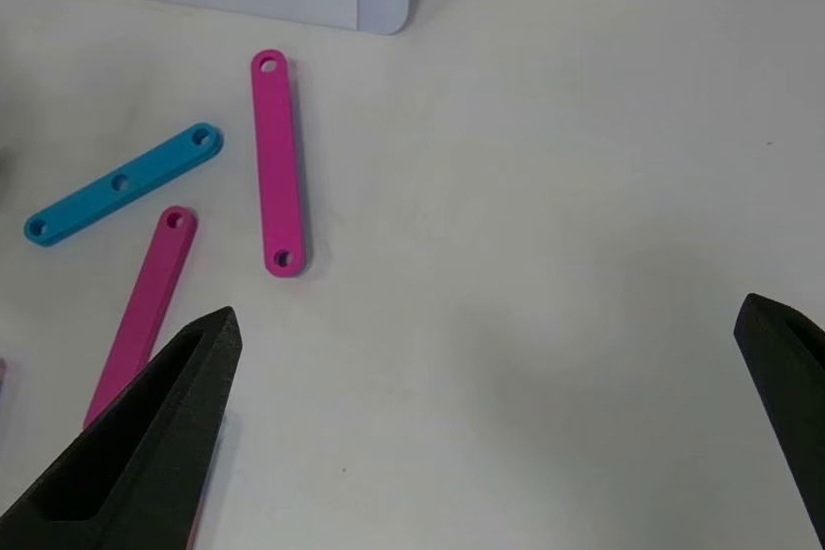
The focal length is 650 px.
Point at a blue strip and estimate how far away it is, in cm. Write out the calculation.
Location: (193, 147)
Edge pixels: (27, 238), (220, 132)
Size in pixels = √((220 − 27)² + (238 − 132)²) = 220 px
Actual size ≈ 11.9 cm
Distance from the camera = focal length × actual size ÷ size in pixels = 650 × 11.9 ÷ 220 = 35.2 cm
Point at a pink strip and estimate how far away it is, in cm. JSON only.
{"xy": [176, 227], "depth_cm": 34.5}
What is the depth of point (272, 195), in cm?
33.1
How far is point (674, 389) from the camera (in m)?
0.30
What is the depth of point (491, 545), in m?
0.29
